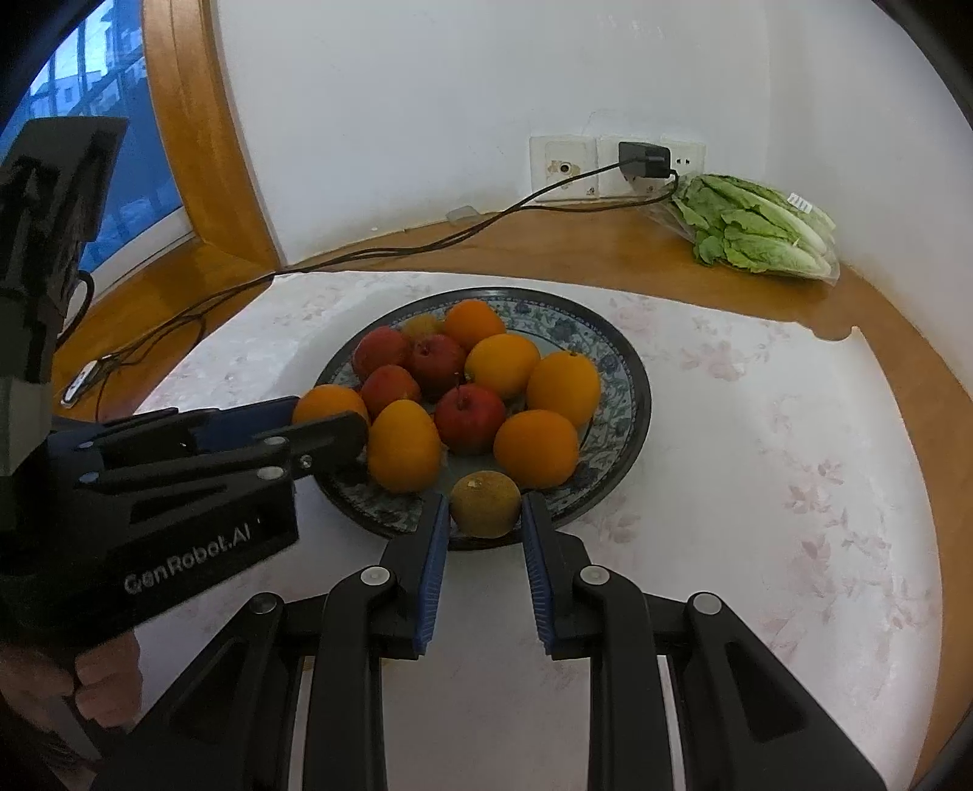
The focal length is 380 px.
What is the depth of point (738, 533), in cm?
12.9
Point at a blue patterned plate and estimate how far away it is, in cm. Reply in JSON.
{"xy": [555, 322], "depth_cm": 22.2}
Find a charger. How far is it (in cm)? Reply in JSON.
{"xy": [650, 160], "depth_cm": 32.7}
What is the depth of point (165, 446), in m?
0.108
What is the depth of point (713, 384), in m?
0.188
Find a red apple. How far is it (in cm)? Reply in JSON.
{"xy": [471, 413], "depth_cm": 15.3}
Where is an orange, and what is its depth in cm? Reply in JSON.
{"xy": [535, 446], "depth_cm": 13.9}
